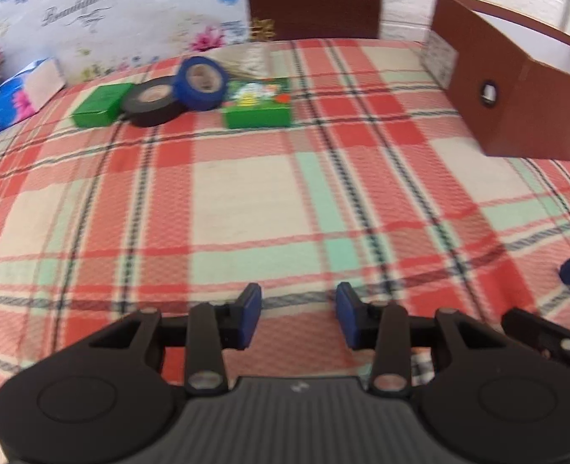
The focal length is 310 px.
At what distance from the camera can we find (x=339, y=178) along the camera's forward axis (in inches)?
8.88

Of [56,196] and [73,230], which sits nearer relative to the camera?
[73,230]

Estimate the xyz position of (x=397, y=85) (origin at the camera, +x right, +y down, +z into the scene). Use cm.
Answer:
(12.5, -16.4, 30.9)

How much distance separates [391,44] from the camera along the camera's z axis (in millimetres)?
383

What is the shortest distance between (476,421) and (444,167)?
0.751 ft

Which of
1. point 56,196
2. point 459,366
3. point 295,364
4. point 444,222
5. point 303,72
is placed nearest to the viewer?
point 459,366

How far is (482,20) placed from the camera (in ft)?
0.636

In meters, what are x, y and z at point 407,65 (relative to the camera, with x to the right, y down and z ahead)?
(0.156, -0.210, 0.337)

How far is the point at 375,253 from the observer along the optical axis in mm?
185

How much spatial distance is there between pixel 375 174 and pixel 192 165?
0.468ft

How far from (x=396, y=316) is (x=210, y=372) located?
5.8cm

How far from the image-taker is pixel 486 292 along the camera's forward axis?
6.38 inches

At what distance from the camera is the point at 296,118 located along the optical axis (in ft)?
0.909

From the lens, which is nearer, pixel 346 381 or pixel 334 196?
pixel 346 381

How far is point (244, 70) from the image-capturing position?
0.304m

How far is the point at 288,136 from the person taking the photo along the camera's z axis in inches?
10.23

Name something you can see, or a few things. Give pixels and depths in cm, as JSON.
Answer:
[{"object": "small green box", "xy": [100, 107], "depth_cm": 27.6}, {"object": "brown open box", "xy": [528, 92], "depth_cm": 17.7}, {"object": "blue tape roll", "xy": [201, 82], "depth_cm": 27.8}, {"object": "picture lid", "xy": [259, 103], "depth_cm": 26.2}, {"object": "black tape roll", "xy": [154, 102], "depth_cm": 27.8}]

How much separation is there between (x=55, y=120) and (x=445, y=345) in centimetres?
45.4
